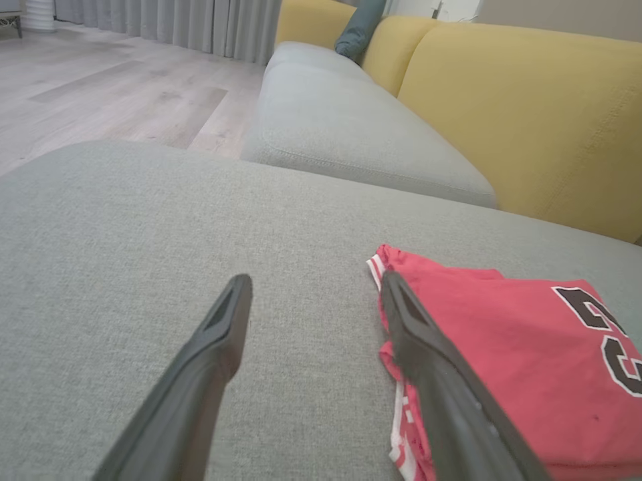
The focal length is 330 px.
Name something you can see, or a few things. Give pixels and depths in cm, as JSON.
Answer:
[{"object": "garment", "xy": [521, 361], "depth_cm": 20.4}]

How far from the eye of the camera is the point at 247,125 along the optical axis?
5.686ft

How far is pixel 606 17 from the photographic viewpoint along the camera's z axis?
0.94 metres

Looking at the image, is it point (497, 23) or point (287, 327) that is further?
point (497, 23)

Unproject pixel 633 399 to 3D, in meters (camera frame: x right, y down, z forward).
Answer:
(0.197, 0.100, 0.195)

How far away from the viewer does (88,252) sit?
0.763 feet

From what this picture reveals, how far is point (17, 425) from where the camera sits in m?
0.14

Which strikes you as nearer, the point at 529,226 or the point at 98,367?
the point at 98,367

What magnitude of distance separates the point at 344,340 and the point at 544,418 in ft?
0.41

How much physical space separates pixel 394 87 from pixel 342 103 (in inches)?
34.77

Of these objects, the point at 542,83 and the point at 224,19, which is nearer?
the point at 542,83

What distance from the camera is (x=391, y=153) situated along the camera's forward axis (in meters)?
0.69

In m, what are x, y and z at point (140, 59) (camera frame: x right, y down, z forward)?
(-1.344, -1.353, 2.407)

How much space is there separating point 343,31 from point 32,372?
2.72 metres

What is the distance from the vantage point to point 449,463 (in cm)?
6.0

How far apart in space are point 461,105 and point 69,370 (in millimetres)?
1133

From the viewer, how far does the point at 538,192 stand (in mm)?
691

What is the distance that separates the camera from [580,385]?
197mm
